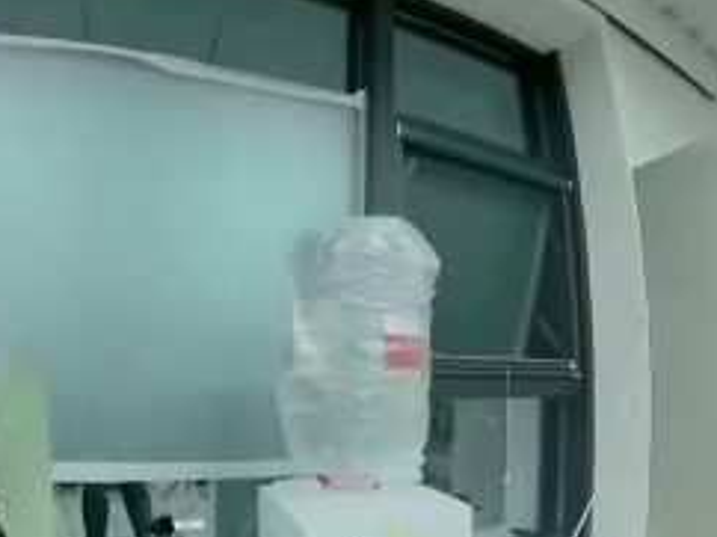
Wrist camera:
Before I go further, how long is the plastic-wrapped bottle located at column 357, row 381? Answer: 43.7 centimetres.
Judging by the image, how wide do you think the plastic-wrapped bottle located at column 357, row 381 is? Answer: 23.0 centimetres.
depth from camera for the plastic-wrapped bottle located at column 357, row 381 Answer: 69.7 centimetres.
